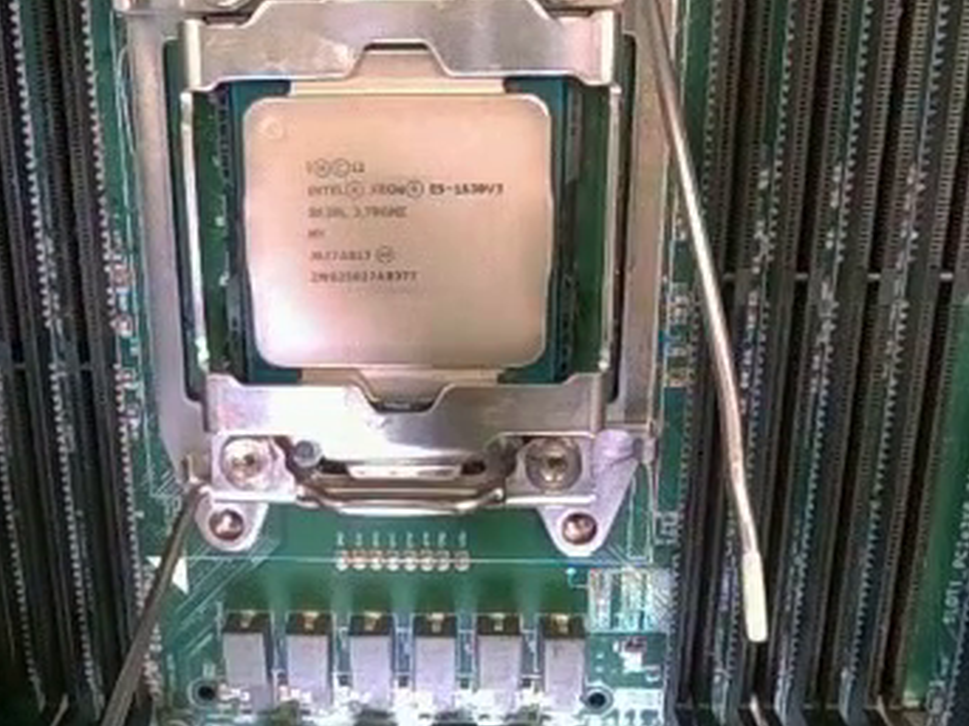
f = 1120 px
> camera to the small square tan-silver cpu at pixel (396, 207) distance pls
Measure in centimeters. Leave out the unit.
15.3
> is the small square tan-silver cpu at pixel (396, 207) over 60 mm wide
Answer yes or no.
no
